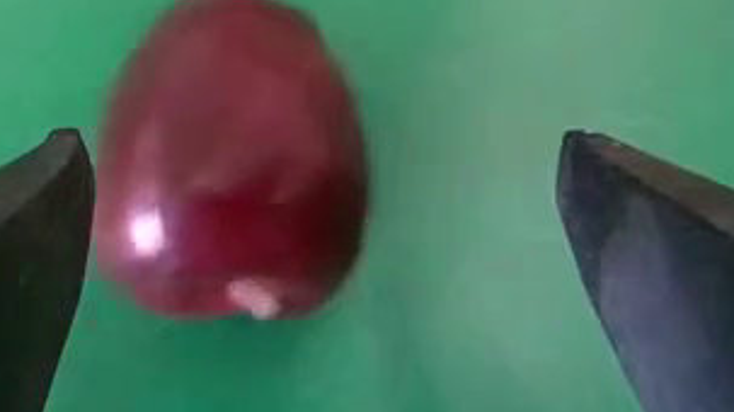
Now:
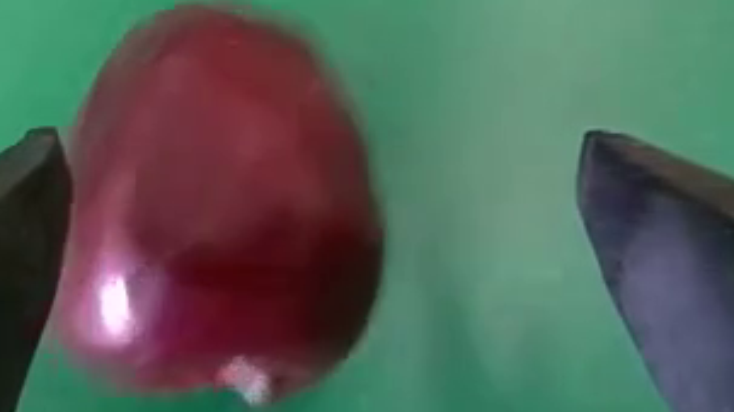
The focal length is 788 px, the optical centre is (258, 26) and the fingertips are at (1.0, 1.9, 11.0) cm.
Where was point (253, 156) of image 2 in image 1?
[262, 112]
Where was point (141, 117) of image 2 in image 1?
[167, 80]
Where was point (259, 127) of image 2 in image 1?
[267, 89]
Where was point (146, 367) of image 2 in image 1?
[169, 277]
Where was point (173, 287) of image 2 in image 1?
[192, 213]
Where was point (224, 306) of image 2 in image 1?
[235, 232]
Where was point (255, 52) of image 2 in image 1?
[267, 28]
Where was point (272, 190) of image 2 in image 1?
[279, 140]
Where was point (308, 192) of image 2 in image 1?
[310, 142]
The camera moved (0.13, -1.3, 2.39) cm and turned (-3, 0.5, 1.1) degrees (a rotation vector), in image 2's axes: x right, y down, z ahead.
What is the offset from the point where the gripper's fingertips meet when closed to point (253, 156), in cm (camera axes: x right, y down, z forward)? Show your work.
Match in image 1: (262, 112)
Lens distortion: small
Corrected for the turn = (262, 112) rotated by (3, -0.5, -1.1) degrees = (256, 70)
Parallax in y = 70 − 156 = -86 px
Pixels from centre = 70 − 26 = 44 px
Depth = (focal length × move down − pixels from centre × move ahead) ÷ parallax = (788 × (-1.3) − 44 × 2.39) ÷ (-86) = (-1024.4 − 105.16) ÷ (-86) = -1129.56 ÷ (-86) = 13.1 cm
Right of the camera = (x − centre x) × depth ÷ focal length = (253 − 258) × 13.1 ÷ 788 = -0.1 cm
Down from the camera = (y − centre y) × depth ÷ focal length = (156 − 26) × 13.1 ÷ 788 = 2.2 cm
Offset = (right, down, depth) − fingertips = (-0.1, 2.2, 13.1) − (1.0, 1.9, 11.0) = (-1.1, 0.3, 2.1) cm
Between the fingers? no
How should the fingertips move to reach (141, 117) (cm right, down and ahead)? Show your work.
Match in image 1: (167, 80)
Lens distortion: small
Corrected for the turn = (167, 80) rotated by (3, -0.5, -1.1) degrees = (161, 40)
Parallax in y = 40 − 117 = -77 px
Pixels from centre = 40 − 26 = 14 px
Depth = (focal length × move down − pixels from centre × move ahead) ÷ parallax = (788 × (-1.3) − 14 × 2.39) ÷ (-77) = (-1024.4 − 33.46) ÷ (-77) = -1057.86 ÷ (-77) = 13.7 cm
Right of the camera = (x − centre x) × depth ÷ focal length = (141 − 258) × 13.7 ÷ 788 = -2.0 cm
Down from the camera = (y − centre y) × depth ÷ focal length = (117 − 26) × 13.7 ÷ 788 = 1.6 cm
Offset = (right, down, depth) − fingertips = (-2.0, 1.6, 13.7) − (1.0, 1.9, 11.0) = (-3.0, -0.3, 2.7) cm
Between the fingers? no
